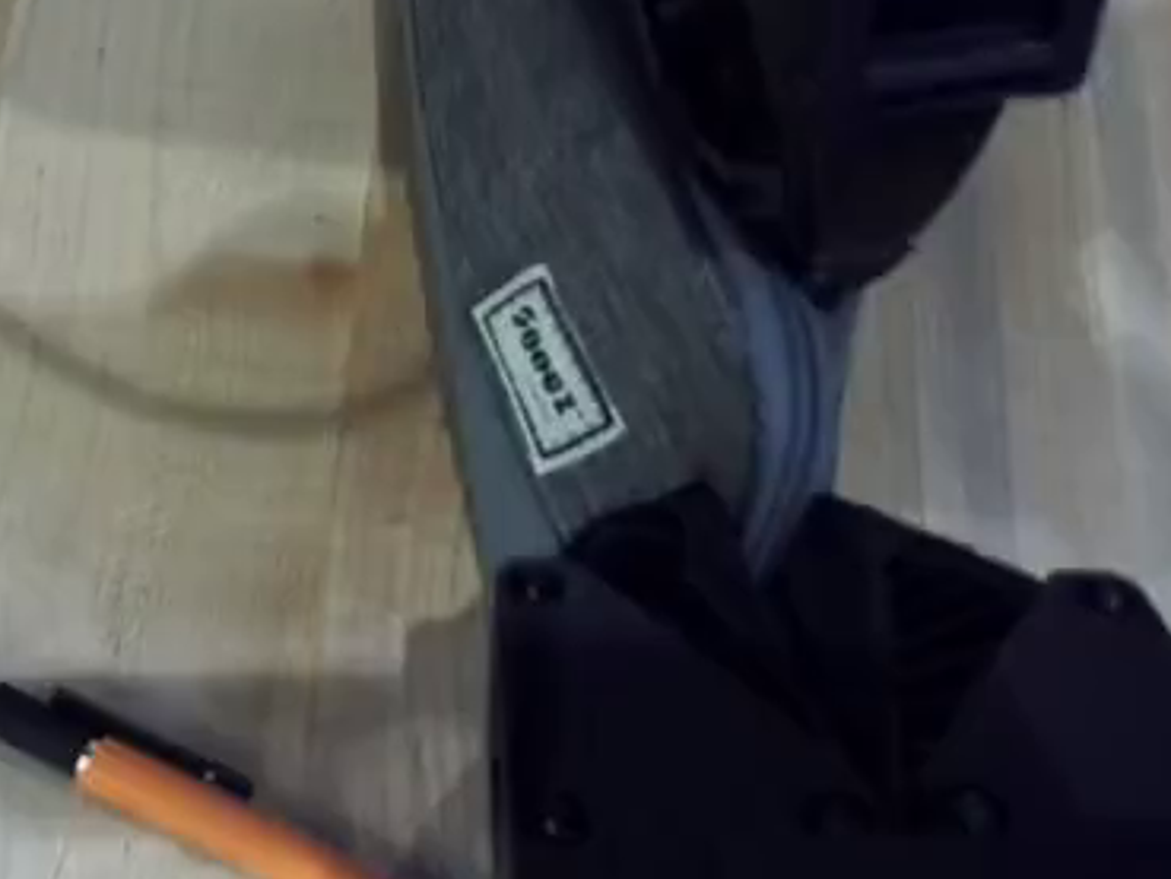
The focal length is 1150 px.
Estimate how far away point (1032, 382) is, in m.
0.283
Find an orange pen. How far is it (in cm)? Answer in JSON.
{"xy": [176, 791], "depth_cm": 22.0}
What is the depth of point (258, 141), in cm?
27.8
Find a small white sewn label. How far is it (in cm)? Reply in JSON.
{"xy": [572, 420], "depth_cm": 20.4}
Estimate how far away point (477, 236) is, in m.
0.214
